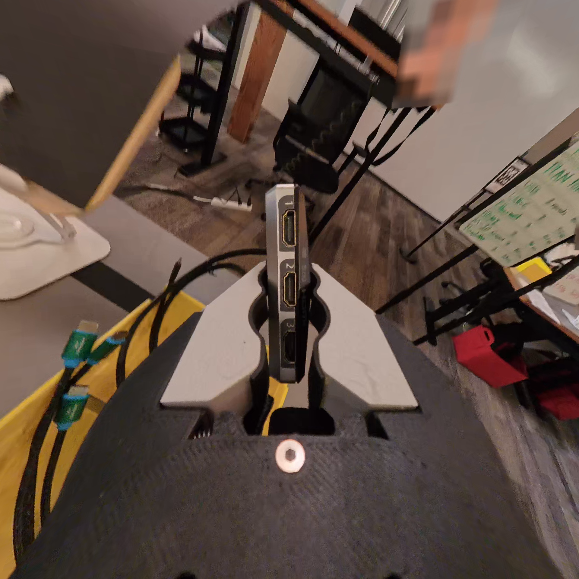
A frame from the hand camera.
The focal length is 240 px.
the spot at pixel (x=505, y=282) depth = 6 feet
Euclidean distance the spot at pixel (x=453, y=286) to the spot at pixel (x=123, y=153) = 11 feet
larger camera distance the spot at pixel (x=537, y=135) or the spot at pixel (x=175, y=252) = the spot at pixel (x=537, y=135)
